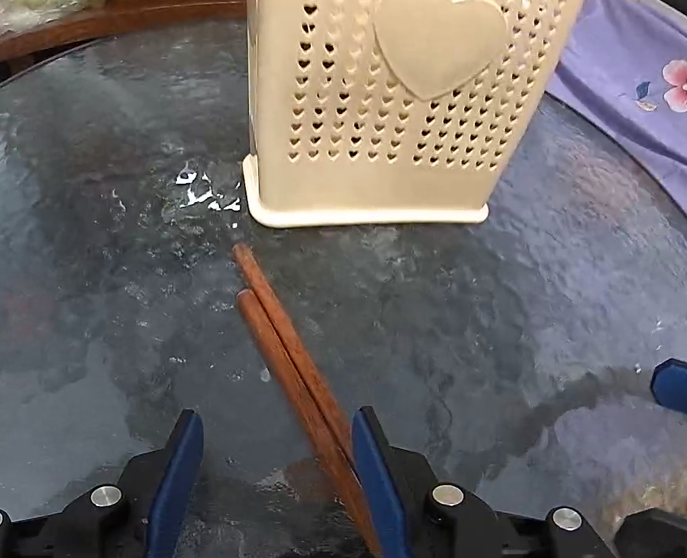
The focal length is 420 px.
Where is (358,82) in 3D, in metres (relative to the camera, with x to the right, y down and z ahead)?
(0.008, -0.076, 0.147)

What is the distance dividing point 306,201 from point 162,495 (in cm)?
14.6

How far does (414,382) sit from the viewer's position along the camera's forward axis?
15.5cm

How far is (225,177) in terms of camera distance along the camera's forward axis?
0.22 m

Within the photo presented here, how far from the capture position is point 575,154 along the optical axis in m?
0.34

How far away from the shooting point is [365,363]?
15.7 centimetres

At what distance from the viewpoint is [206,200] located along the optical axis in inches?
7.95

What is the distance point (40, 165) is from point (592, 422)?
33.8cm

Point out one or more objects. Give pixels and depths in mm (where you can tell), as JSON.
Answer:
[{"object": "cream perforated utensil holder", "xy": [406, 84], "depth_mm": 150}, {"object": "wooden side table", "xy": [119, 17], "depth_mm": 475}, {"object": "purple flowered cloth", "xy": [686, 92]}, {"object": "round dark glass table", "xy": [9, 295]}]

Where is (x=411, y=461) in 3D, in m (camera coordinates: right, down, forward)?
(0.017, 0.043, 0.092)

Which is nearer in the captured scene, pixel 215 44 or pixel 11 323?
pixel 11 323

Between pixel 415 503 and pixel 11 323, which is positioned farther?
pixel 11 323

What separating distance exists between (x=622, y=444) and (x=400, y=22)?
202mm

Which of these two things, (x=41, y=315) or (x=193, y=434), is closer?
(x=193, y=434)

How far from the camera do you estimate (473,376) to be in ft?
0.53

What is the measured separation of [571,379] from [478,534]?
0.14 m

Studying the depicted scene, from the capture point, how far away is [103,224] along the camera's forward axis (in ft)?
0.59

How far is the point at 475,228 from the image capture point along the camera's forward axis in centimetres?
22.6
